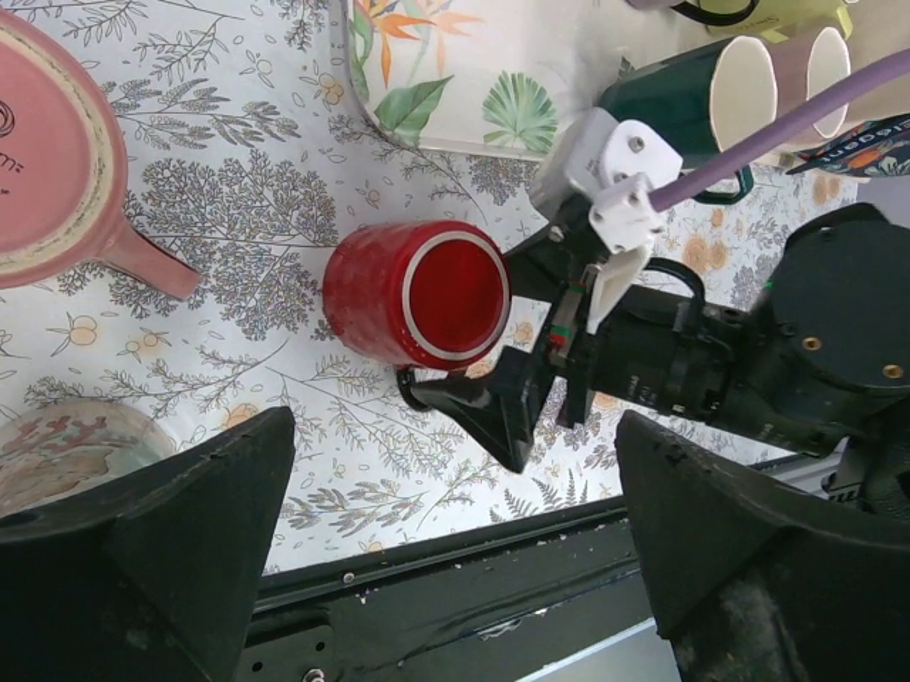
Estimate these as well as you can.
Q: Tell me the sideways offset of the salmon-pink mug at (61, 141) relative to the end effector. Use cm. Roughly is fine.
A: 12 cm left.
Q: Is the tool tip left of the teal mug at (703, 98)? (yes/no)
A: Yes.
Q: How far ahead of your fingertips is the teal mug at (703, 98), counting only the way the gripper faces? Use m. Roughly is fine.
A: 0.27 m.
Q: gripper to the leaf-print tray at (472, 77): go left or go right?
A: Right.
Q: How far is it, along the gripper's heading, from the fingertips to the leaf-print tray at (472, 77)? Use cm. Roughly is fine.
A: 31 cm.
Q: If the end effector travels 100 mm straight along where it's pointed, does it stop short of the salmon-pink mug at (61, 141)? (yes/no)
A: No.
